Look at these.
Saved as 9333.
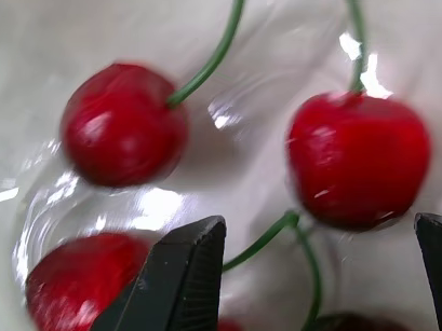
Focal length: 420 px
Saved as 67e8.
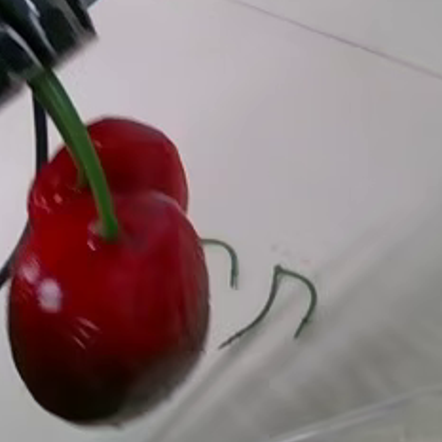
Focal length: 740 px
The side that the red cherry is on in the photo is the left.
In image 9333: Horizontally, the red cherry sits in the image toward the left.
